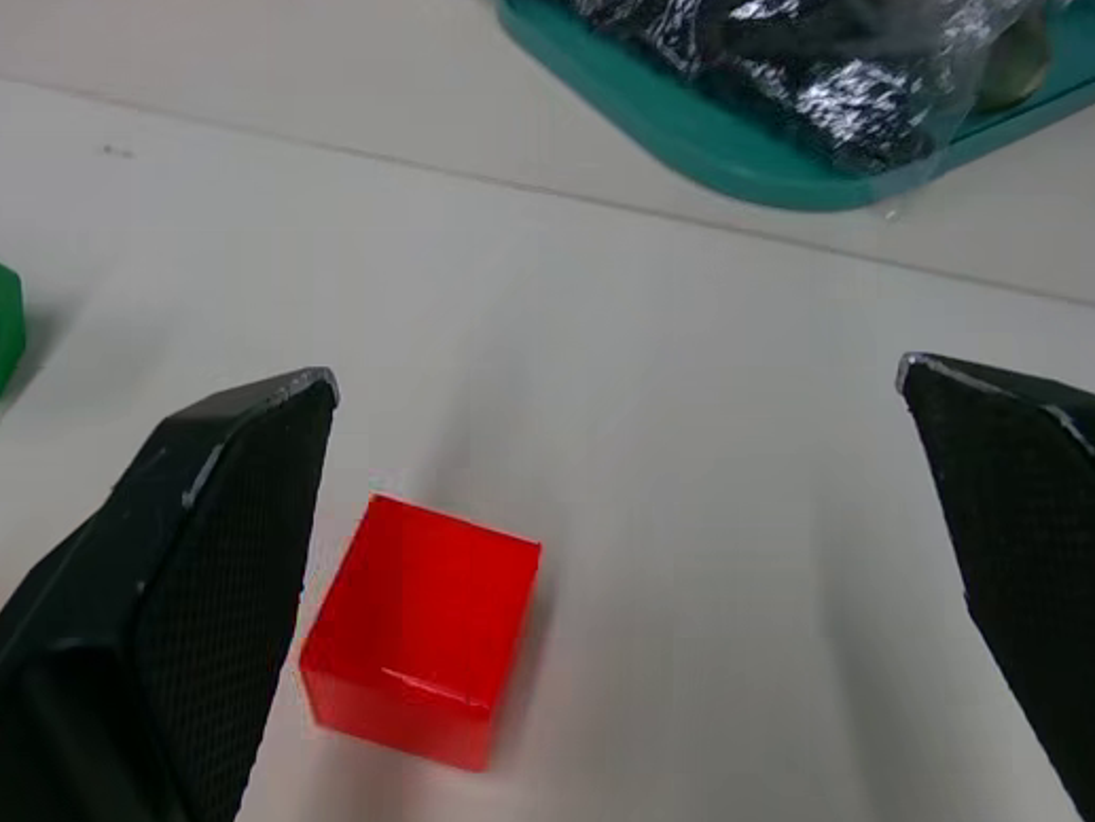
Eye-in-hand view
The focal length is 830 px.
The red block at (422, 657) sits 12 centimetres from the camera.
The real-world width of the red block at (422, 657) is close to 3 centimetres.
